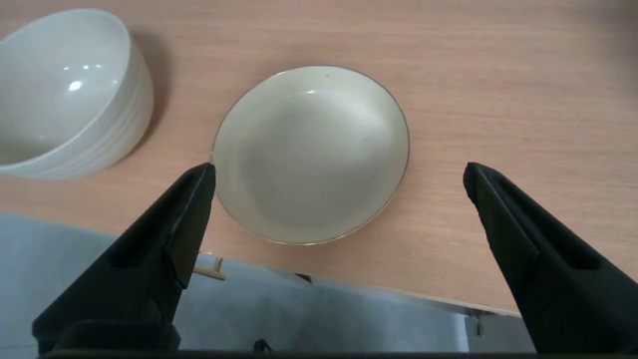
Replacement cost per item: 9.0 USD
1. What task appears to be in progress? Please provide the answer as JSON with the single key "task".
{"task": "handling tableware on a table"}
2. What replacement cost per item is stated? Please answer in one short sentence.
The stated replacement cost is 9.0 USD per item.
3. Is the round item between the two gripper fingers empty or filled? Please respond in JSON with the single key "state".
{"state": "empty"}
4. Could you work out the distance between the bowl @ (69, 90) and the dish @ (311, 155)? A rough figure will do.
28 cm
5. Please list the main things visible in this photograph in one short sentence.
The photograph shows a white bowl, a pale round plate, a wooden table, two black gripper fingers and a grey floor.
